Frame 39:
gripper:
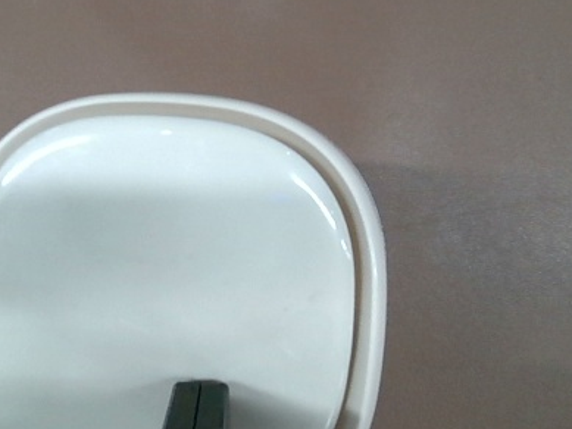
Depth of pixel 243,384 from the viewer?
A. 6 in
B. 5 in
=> A
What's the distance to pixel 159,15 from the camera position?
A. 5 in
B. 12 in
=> B
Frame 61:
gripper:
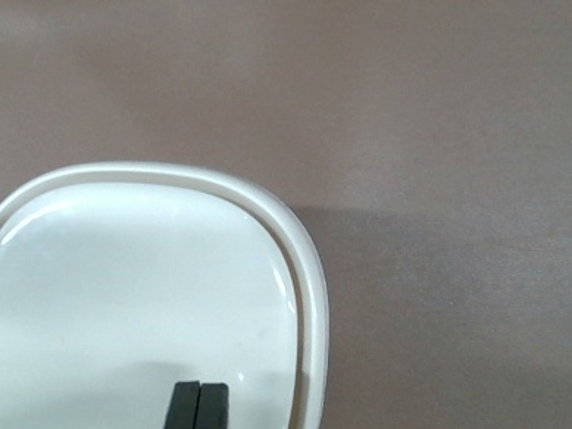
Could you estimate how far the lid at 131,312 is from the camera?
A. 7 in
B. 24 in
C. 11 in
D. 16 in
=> A
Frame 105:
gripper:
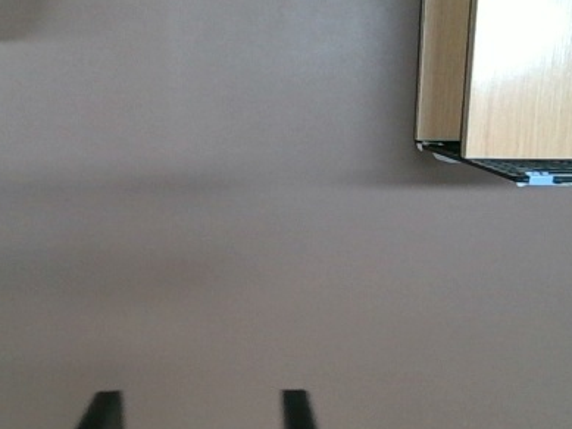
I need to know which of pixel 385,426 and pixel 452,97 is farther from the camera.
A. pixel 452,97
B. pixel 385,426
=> B
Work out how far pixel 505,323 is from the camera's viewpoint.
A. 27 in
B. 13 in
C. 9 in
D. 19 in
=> A
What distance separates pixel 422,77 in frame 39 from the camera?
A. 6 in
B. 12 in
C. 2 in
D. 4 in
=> B
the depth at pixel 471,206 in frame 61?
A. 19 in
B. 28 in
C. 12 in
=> C
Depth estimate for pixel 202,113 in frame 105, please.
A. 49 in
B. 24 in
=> B
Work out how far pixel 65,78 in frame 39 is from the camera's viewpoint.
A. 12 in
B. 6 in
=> A
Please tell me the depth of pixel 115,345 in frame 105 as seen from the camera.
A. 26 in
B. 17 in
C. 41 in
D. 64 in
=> A
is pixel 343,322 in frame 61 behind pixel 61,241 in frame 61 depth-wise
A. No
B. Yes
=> B
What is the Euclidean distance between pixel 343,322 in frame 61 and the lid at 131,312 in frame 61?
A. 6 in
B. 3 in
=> A
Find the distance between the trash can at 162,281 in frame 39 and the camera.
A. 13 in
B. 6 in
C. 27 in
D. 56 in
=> B
